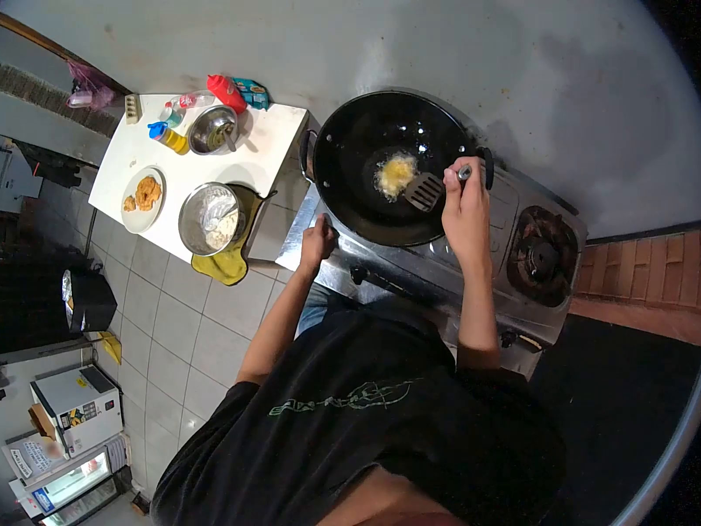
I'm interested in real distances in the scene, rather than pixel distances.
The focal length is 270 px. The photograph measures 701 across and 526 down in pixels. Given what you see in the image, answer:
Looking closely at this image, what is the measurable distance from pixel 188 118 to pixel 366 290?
0.927m

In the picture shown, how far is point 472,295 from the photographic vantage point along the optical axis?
13.41 inches

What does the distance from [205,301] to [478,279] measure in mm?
1675

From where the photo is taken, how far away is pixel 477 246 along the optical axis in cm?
31.7

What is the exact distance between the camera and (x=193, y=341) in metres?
1.576

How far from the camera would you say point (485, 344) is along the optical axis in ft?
1.168

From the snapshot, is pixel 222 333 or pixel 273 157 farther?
pixel 222 333

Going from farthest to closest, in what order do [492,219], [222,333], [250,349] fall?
1. [222,333]
2. [492,219]
3. [250,349]

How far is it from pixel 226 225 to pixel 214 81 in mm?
458

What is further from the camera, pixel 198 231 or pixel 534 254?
pixel 198 231

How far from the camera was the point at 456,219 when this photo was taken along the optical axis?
1.023 feet

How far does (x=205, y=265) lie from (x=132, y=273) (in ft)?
5.338

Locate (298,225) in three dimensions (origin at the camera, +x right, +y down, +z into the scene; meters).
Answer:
(-0.141, -0.102, 0.717)

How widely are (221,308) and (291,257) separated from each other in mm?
1108

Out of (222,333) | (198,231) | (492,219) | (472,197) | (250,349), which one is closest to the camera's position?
(472,197)

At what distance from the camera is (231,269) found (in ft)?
2.474

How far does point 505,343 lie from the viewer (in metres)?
0.581

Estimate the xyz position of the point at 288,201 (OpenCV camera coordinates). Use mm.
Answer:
(-356, -361, 1510)

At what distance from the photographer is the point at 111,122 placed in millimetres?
1295

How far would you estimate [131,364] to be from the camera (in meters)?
1.654

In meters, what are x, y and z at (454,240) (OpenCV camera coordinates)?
(0.133, -0.028, 0.324)

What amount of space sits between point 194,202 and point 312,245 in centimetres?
46.0

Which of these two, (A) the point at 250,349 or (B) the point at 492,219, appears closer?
(A) the point at 250,349
